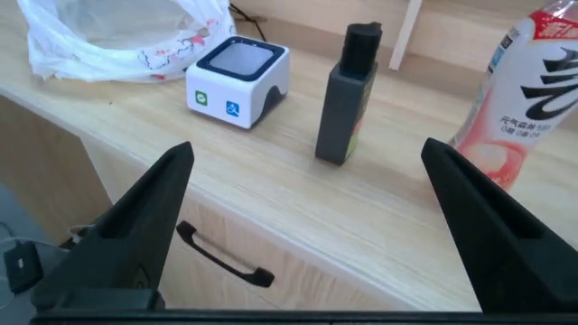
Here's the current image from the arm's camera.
Estimate the white barcode scanner's real width, not how big it looks in the image.

13.3 cm

how far away is the white barcode scanner from the dark green bottle located at (348, 97)

13.3 cm

Which of the white barcode scanner or the dark green bottle located at (348, 97) is the shorter distance from the camera?

The dark green bottle

The pink drink bottle located at (517, 86) and the white shopping bag: which one is nearer to the camera?

The pink drink bottle

